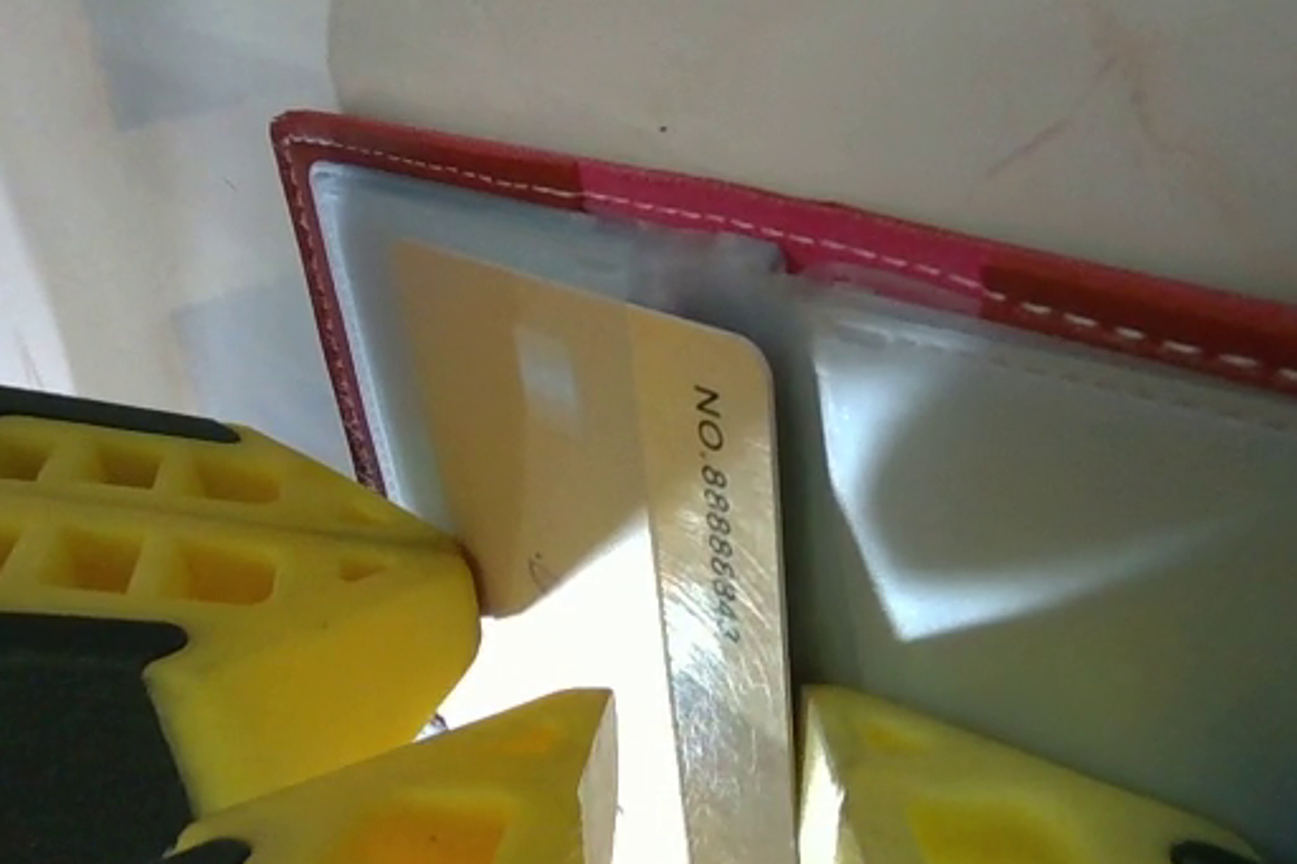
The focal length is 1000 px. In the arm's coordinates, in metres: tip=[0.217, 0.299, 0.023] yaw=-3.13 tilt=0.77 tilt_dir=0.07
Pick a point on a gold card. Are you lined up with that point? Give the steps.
Gold card: at (576, 432)
Spot straight below the gripper: (719, 726)
Offset right in the picture ~ -0.020 m
Offset up in the picture ~ 0.024 m
Picture right, in the arm's axes = (cos(yaw), sin(yaw)) = (cos(-3.13), sin(-3.13)) = (-1.000, -0.012)
Picture up, in the arm's axes = (-sin(yaw), cos(yaw)) = (0.012, -1.000)
Move = offset right * picture right + offset up * picture up = -0.020 * (-1.000, -0.012) + 0.024 * (0.012, -1.000) = (0.020, -0.024) m
New position = tip + move = (0.217, 0.299) + (0.020, -0.024) = (0.237, 0.275) m
Length of the move = sqrt(0.020**2 + (-0.024)**2) = 0.031 m
Lined up (within 0.02 m)? 0.031 >= 0.02, so no
